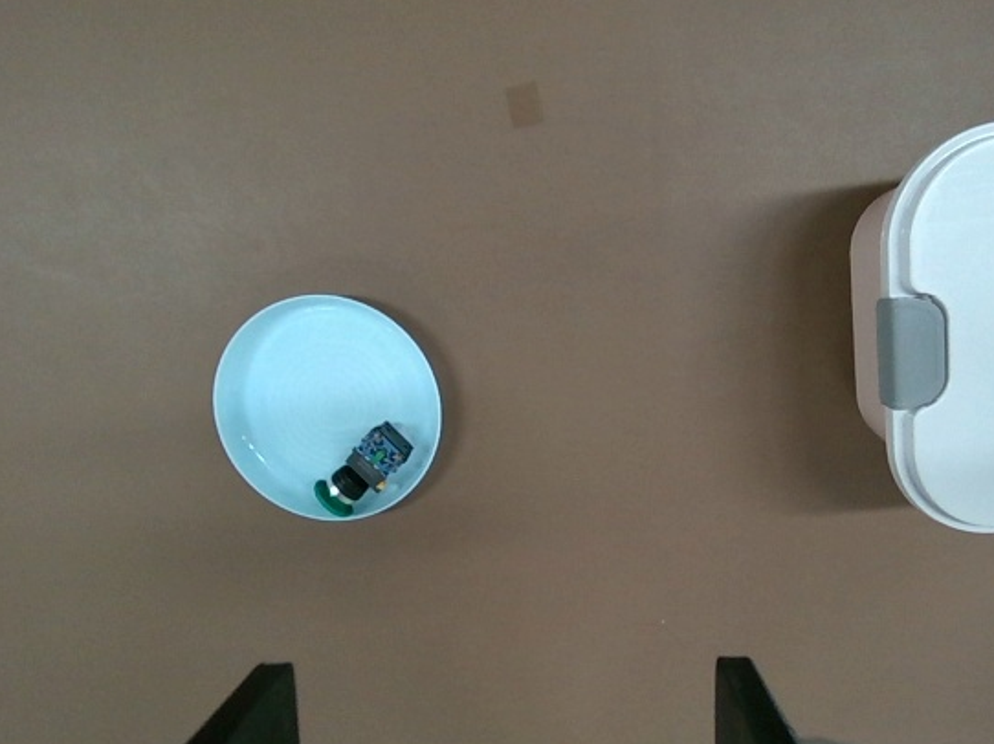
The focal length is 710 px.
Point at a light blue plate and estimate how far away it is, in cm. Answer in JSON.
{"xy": [320, 369], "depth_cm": 57.5}
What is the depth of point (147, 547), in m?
0.620
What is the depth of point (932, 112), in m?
0.518
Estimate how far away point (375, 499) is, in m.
0.583
